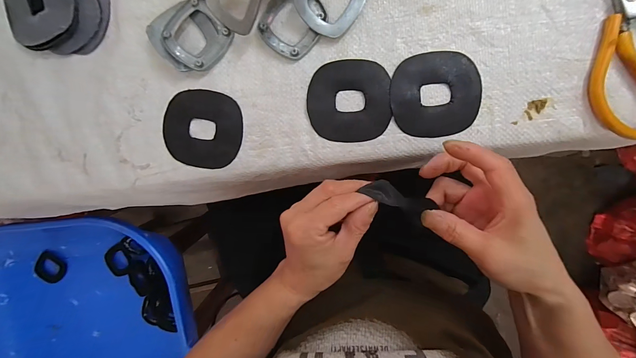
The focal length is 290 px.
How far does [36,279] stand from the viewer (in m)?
0.606

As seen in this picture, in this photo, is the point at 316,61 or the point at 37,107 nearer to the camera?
the point at 316,61

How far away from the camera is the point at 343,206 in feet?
0.769

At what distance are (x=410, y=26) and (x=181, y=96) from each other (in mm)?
236

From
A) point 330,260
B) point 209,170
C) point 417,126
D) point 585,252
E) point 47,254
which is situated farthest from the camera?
point 585,252

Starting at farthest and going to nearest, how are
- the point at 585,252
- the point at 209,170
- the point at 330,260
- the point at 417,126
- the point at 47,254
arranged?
the point at 585,252 → the point at 47,254 → the point at 209,170 → the point at 417,126 → the point at 330,260

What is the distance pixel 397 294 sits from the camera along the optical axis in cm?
31.0

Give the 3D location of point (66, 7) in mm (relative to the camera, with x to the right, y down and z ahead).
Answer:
(-251, -171, 285)

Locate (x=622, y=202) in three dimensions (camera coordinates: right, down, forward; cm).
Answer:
(96.4, 7.5, 90.7)

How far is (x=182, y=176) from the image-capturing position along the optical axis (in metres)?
0.308

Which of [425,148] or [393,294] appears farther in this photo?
[393,294]

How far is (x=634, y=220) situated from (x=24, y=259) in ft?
5.163

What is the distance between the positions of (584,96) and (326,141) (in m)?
0.235

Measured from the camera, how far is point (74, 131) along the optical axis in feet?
1.004

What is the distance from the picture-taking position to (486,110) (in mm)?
267

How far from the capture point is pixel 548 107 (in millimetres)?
262

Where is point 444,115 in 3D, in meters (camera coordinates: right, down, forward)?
(0.119, -0.060, 0.270)

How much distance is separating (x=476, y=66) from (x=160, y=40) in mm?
301

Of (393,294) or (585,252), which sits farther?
(585,252)

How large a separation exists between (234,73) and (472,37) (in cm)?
22.9

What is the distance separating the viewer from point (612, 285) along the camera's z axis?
840 millimetres

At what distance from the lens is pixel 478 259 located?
220 millimetres

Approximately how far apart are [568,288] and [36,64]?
539 millimetres
